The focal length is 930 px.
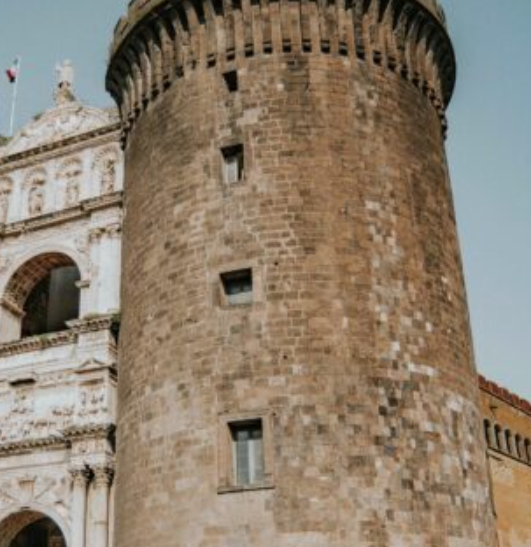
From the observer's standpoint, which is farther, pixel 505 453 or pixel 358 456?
pixel 505 453

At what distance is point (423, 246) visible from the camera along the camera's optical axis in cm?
2106

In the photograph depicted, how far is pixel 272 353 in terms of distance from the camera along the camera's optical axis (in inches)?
745

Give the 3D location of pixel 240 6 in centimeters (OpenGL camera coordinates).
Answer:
(-57, 642, -2280)

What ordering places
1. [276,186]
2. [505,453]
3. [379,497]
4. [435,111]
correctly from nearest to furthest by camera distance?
[379,497] < [276,186] < [435,111] < [505,453]

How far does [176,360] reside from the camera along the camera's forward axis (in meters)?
19.9

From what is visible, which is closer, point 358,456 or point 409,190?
point 358,456

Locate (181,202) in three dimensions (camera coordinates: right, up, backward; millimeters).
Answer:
(-1923, 1627, -21666)

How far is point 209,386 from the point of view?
62.7ft

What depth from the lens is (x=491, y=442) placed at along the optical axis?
29.3 meters

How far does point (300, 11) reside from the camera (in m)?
22.6

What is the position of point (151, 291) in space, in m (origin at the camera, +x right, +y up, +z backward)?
(-2.58, -0.42, -21.32)

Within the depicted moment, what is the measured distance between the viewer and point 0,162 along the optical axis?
29507mm

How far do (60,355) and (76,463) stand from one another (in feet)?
10.9

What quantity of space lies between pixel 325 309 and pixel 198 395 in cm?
313

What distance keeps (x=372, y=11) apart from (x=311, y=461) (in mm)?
11521

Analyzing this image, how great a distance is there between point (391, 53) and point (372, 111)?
2.11 m

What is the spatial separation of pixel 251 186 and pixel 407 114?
464 centimetres

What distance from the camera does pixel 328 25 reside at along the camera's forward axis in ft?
74.0

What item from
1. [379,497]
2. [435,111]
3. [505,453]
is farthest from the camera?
[505,453]

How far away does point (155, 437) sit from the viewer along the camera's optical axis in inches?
770

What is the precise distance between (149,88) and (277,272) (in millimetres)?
7217
